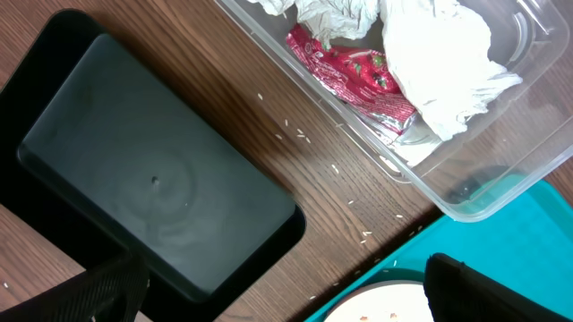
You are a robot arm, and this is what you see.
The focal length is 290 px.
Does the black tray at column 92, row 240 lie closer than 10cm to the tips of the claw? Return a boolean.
False
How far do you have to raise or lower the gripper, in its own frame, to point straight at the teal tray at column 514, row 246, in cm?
Down by 13.3cm.
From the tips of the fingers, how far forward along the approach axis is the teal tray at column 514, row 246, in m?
0.153m.
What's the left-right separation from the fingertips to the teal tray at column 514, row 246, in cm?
Right by 23.0cm.
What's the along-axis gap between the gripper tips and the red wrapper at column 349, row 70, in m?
0.173m.
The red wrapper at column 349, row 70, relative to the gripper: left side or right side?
Right.
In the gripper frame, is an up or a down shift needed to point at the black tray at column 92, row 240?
Down.
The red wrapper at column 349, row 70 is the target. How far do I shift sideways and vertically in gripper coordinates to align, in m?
Right by 0.051m; up by 0.035m.
